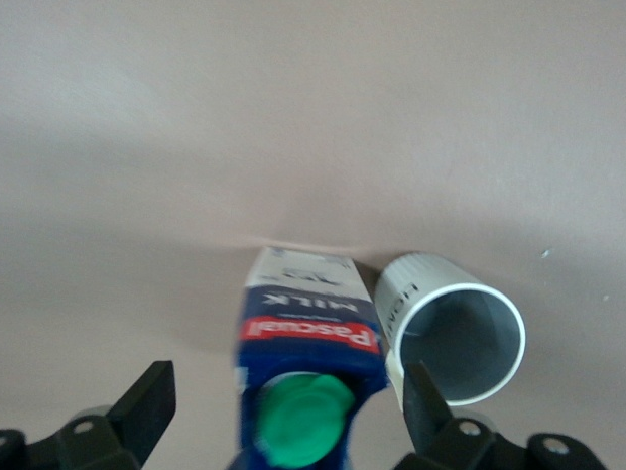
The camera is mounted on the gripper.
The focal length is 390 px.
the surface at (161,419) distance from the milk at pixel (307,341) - 0.08 metres
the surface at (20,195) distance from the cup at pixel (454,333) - 0.37 metres
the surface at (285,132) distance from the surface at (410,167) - 0.10 metres
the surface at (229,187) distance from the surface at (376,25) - 0.17 metres
